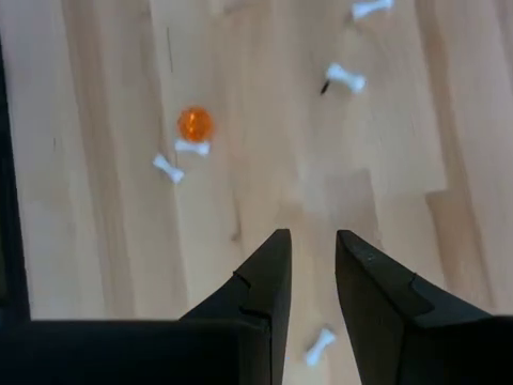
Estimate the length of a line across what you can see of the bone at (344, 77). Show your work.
True size ≈ 2.5 cm
Edges: (328, 69), (364, 87)
Size in pixels = √((364 − 328)² + (87 − 69)²) = 40 px
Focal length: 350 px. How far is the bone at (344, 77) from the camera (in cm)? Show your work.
Depth = focal length × true size ÷ size in pixels = 350 × 2.5 ÷ 40 = 21.9 cm
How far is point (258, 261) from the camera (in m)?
0.082
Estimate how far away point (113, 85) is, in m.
0.257
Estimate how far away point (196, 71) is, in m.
0.242
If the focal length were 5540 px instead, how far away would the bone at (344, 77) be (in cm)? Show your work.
Depth = focal length × true size ÷ size in pixels = 5540 × 2.5 ÷ 40 = 346.2 cm
